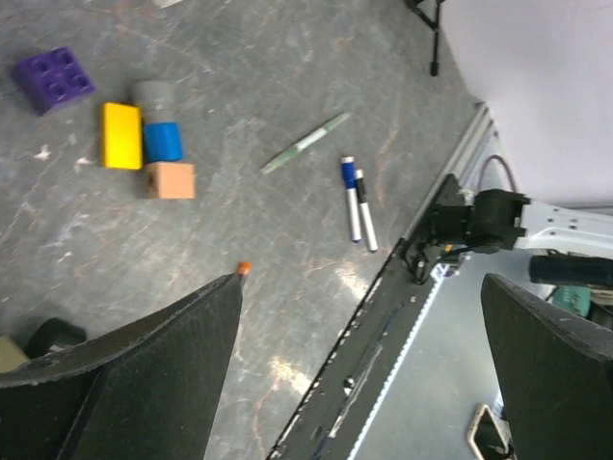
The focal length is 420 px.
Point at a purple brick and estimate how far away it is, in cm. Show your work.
Position in the image: (51, 79)
Endpoints: (27, 95), (77, 62)
Span in pixels = sqrt((77 - 27)**2 + (95 - 62)**2) = 60 px
True span ~ 4.2 cm
Depth = focal length * true span / span in pixels = 420 * 4.2 / 60 = 29.4 cm
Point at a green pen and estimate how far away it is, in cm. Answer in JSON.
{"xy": [321, 132], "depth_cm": 49.7}
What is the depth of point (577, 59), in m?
0.69
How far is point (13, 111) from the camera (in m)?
0.29
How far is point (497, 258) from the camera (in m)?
0.87
